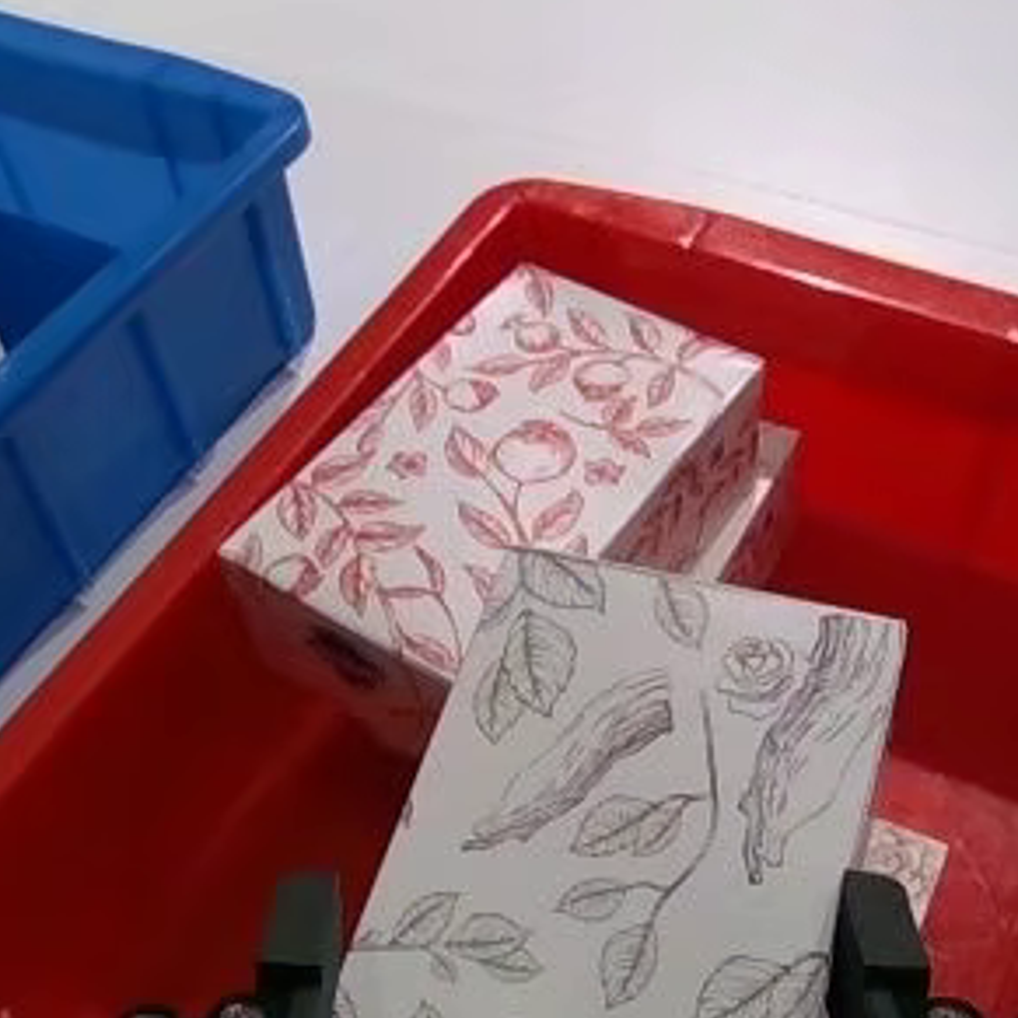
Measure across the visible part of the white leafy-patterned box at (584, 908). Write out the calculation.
True size ≈ 5.5 cm
Opposite edges: (386, 867), (824, 958)
Size in the image = √((824 − 386)² + (958 − 867)²) = 447 px
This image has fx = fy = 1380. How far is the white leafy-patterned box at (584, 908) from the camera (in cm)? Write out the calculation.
Depth = focal length × true size ÷ size in the image = 1380 × 5.5 ÷ 447 = 17.0 cm
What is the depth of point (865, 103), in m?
0.489
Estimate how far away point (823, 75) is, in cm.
50.0
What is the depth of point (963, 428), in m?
0.314
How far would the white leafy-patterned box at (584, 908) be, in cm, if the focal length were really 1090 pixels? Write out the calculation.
Depth = focal length × true size ÷ size in the image = 1090 × 5.5 ÷ 447 = 13.4 cm
